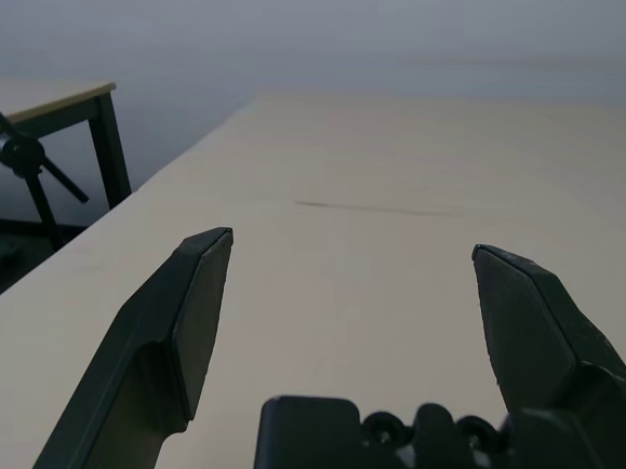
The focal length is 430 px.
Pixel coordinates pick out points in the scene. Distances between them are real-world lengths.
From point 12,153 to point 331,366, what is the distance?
1.710 feet

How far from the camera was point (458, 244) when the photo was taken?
0.36 metres

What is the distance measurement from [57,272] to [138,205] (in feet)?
0.44

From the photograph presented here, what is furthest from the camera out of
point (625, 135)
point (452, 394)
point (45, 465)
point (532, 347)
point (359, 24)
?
point (359, 24)

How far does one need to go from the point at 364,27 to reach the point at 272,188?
53.8 cm

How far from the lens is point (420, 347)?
25.6 centimetres

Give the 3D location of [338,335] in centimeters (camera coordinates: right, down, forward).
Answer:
(1.7, 6.4, 27.2)

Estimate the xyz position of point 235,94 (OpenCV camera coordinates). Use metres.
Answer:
(-0.187, -0.337, 1.032)

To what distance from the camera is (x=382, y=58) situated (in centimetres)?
88.0

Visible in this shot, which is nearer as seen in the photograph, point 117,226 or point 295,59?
point 117,226

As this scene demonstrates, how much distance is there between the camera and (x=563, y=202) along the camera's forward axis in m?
0.41

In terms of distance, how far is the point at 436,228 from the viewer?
0.39 m

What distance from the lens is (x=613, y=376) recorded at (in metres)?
0.07

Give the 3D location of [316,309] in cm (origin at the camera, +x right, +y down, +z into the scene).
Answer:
(0.2, 5.2, 29.7)

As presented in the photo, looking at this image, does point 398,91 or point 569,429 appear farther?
point 398,91

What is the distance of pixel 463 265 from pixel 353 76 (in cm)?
68.9

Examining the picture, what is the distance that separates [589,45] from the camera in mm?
770

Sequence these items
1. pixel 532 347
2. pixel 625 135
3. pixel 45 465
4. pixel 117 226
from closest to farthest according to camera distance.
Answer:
pixel 45 465 → pixel 532 347 → pixel 117 226 → pixel 625 135

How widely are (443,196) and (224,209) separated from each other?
0.764 ft

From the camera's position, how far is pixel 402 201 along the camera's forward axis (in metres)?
0.45

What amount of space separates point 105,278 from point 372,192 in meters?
0.28

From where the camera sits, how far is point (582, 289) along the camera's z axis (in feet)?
0.96

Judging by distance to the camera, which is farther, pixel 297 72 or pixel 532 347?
pixel 297 72
